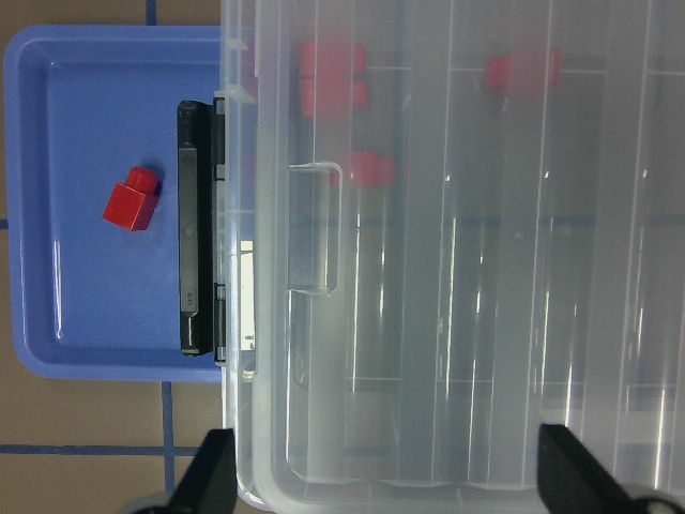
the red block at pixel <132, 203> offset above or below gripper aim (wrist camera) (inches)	up: 2.9
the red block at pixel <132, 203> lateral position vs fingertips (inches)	left: 8.3
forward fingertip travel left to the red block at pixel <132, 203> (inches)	11.9
